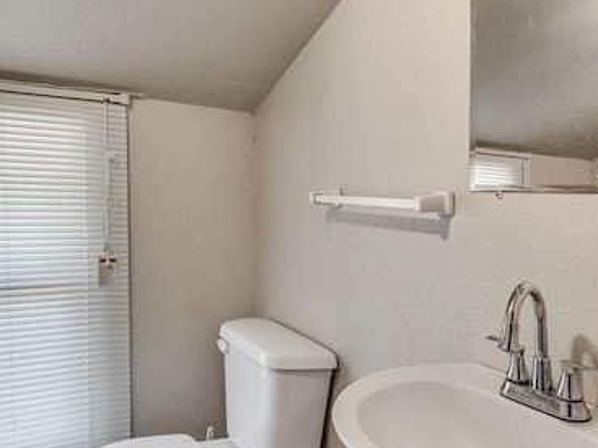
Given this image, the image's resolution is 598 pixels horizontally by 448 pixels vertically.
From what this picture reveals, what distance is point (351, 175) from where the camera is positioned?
1.53 m

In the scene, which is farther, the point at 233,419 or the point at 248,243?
the point at 248,243

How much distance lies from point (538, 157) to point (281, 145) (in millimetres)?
1080

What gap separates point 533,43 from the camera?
1041 mm

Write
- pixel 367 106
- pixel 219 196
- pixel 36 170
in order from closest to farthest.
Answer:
pixel 367 106, pixel 36 170, pixel 219 196

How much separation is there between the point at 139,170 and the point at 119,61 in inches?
16.1

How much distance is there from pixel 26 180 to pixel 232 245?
80 cm

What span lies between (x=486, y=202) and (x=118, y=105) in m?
1.38

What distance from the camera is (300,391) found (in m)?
1.55

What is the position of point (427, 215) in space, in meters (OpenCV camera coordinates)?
(0.31, -0.02, 1.25)

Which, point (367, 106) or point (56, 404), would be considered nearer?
point (367, 106)

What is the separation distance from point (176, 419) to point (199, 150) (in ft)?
3.56

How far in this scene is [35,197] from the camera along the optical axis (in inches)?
67.9

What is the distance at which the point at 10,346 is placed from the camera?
1.68 metres

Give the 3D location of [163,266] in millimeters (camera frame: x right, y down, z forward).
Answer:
(-535, 168, 1962)

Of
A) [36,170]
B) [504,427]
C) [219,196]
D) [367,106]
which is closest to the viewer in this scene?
[504,427]

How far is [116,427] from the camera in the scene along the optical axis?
72.6 inches

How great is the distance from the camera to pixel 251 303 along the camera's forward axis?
7.07ft

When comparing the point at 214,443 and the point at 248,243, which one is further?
the point at 248,243

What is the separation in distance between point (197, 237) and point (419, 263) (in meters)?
1.04

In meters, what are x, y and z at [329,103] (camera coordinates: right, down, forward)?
(0.10, -0.39, 1.63)

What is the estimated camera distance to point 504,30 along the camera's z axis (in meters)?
1.08

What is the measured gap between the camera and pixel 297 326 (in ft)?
5.97
